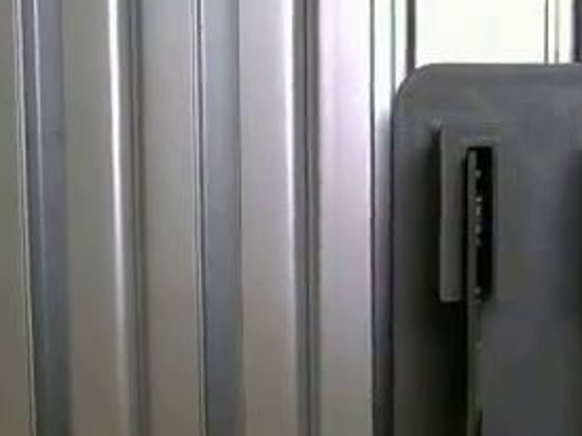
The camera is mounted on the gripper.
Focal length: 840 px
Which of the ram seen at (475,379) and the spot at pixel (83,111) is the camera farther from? the spot at pixel (83,111)
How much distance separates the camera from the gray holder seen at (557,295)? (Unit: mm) 179 mm
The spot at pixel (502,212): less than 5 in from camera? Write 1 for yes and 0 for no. 0
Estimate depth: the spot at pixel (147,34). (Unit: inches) 7.9 in
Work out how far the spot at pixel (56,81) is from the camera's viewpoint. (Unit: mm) 204 mm
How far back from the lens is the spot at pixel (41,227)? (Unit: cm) 20.4 cm
